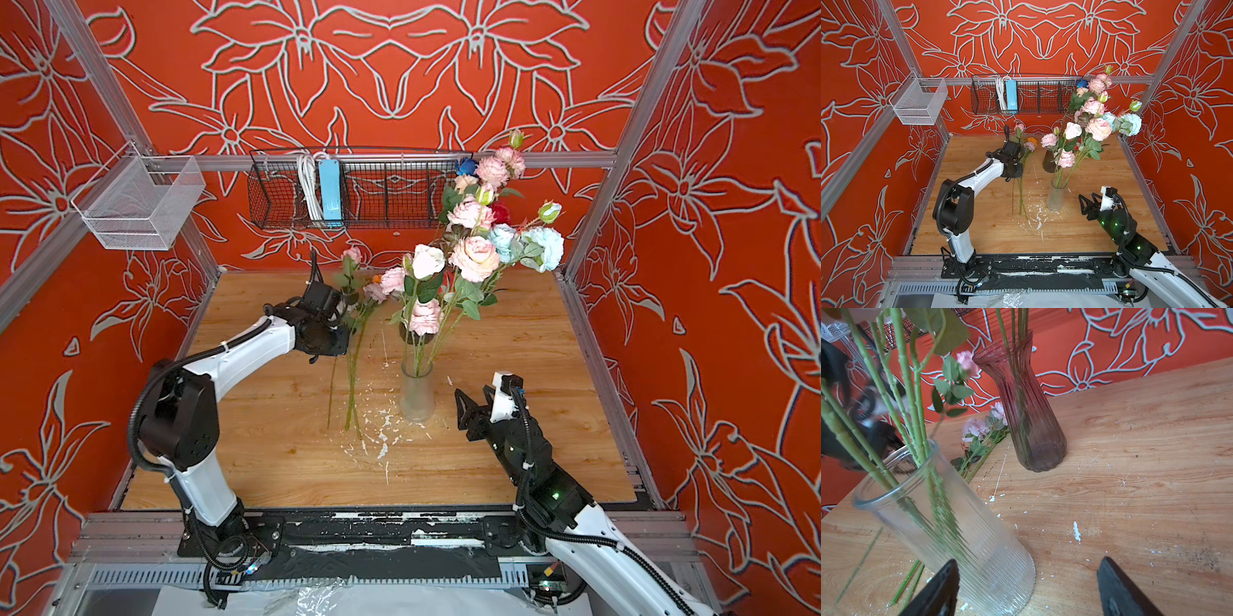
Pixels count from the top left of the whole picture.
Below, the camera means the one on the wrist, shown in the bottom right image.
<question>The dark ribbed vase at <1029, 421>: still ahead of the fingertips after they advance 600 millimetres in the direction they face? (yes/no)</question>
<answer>No.</answer>
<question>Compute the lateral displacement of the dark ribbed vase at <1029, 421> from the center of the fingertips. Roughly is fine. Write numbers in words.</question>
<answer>Three millimetres right.</answer>
